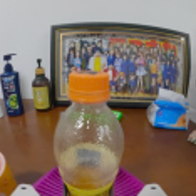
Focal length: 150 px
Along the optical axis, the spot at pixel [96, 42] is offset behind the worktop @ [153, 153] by 251 mm.
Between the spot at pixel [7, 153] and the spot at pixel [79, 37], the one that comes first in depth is the spot at pixel [7, 153].
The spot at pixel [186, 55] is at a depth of 572 mm.
